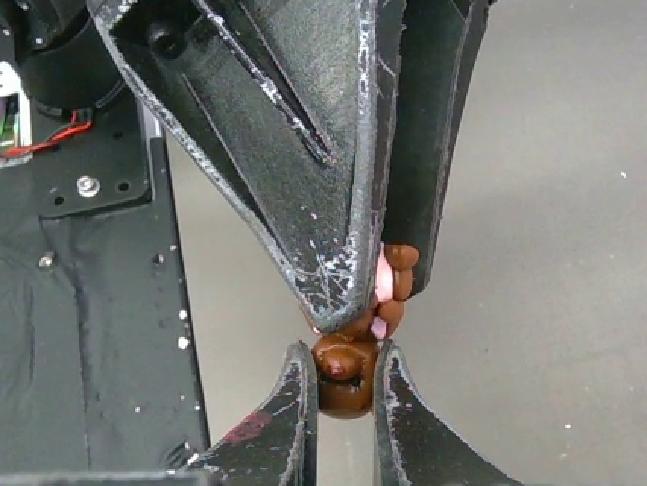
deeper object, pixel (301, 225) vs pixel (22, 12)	Pixel (22, 12)
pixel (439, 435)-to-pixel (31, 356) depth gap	0.26 m
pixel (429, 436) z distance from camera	0.09 m
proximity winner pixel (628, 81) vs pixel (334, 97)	Pixel (334, 97)
